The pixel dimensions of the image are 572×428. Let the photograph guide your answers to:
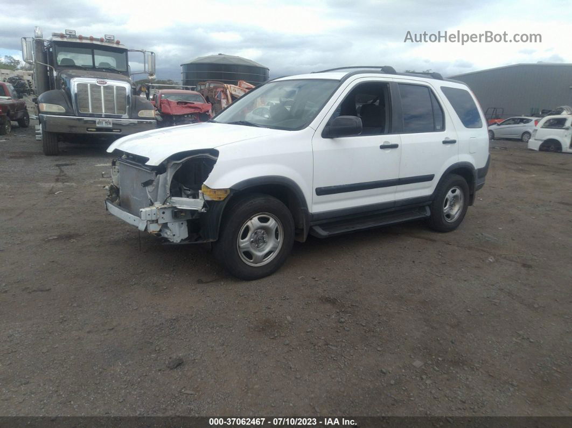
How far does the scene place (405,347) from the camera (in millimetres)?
3230

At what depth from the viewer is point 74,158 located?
36.9 ft

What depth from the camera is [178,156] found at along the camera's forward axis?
3.78 m

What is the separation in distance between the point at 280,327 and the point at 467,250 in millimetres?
2965

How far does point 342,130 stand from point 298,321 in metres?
1.87

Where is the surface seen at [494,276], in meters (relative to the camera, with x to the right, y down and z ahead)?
(2.11, 0.64, 4.57)

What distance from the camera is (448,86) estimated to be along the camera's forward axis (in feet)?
19.0

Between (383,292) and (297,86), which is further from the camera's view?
(297,86)

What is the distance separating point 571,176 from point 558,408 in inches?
433

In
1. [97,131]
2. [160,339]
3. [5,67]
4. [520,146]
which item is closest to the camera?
[160,339]

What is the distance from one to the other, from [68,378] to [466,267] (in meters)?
3.85

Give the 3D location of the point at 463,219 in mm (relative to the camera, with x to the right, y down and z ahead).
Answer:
(2602, 87, 6633)

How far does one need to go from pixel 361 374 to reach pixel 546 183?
943cm

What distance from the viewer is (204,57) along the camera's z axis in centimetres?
3603

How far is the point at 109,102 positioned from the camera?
37.0ft

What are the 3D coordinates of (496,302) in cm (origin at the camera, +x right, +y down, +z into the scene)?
(186, 79, 400)

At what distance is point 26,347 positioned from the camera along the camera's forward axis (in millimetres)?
3047

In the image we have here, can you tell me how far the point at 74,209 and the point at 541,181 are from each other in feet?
32.9

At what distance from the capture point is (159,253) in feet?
15.7

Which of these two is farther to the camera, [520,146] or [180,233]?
[520,146]

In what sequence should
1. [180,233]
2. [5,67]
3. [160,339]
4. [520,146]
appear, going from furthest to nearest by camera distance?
[5,67], [520,146], [180,233], [160,339]

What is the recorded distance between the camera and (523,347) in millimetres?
3307

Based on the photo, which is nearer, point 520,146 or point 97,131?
point 97,131
